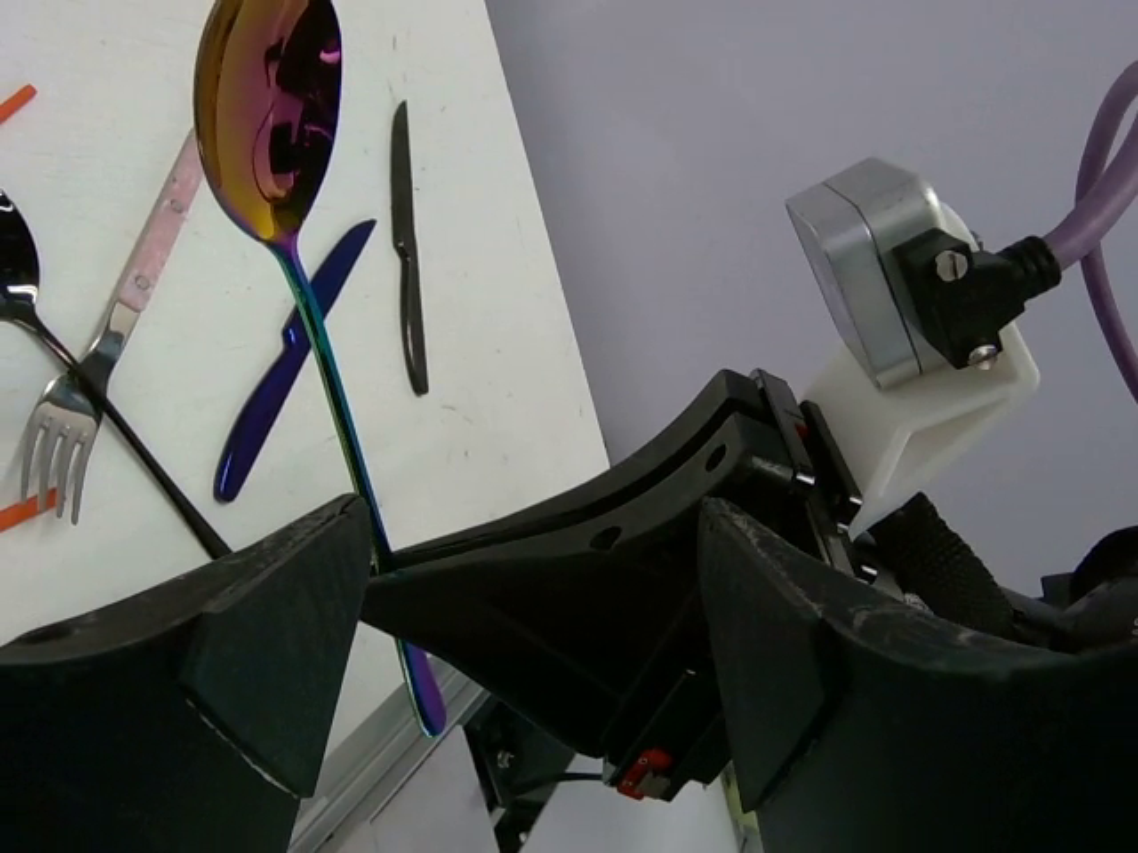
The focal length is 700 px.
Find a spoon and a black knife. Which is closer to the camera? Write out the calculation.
Spoon: pixel (267, 75), depth ≈ 14.0 cm
Black knife: pixel (400, 137), depth ≈ 49.8 cm
Compare the depths: 14.0 < 49.8
Closer: spoon
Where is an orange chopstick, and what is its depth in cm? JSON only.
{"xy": [29, 93], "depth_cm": 28.6}
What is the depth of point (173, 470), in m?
0.317
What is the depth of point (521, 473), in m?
0.581
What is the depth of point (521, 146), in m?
0.658
